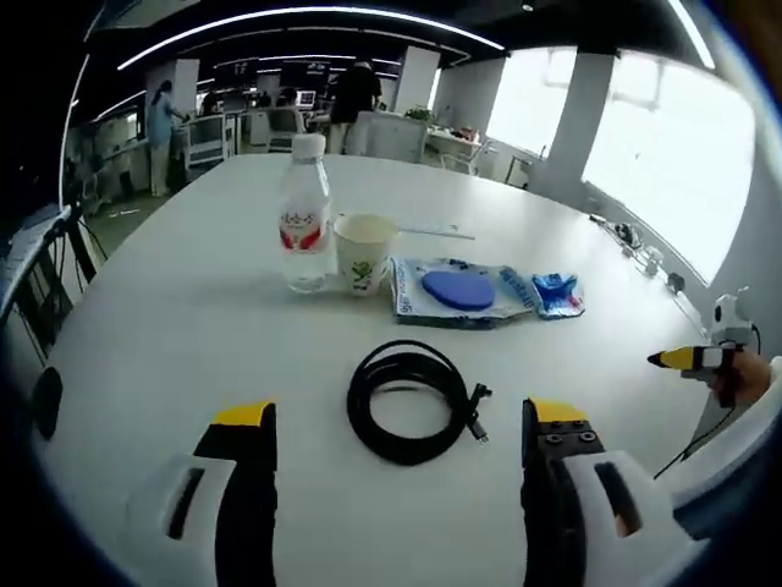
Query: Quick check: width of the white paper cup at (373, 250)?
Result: 53mm
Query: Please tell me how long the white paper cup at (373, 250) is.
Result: 96mm
